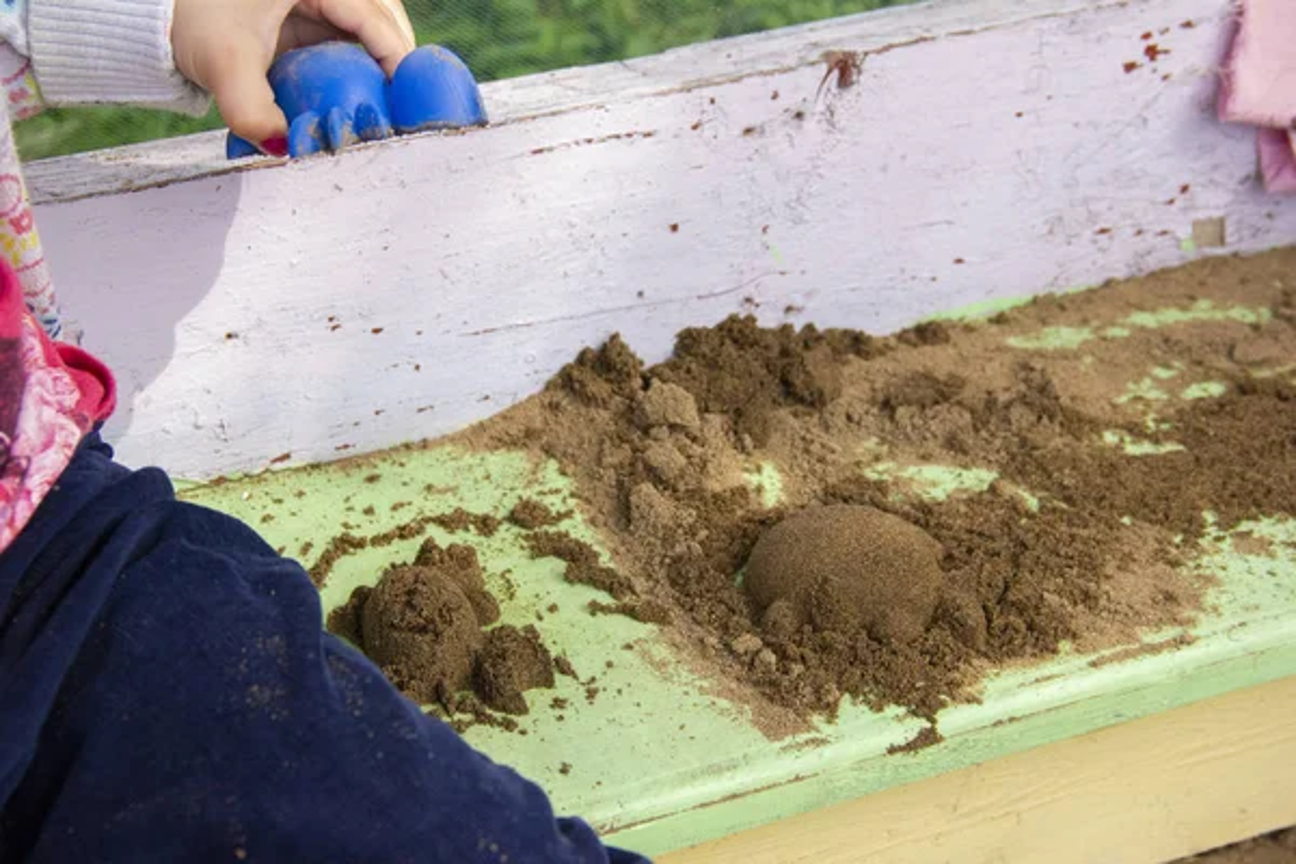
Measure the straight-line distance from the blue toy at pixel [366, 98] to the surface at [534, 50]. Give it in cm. 16.6
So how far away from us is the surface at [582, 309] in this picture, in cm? 98.5
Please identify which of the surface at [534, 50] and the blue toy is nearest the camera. blue toy
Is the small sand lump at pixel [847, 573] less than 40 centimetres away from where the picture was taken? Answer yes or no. No.
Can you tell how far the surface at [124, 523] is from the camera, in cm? 68.0
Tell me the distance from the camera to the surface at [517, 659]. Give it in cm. 83.2
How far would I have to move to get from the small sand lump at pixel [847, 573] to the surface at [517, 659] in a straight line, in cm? 12.7
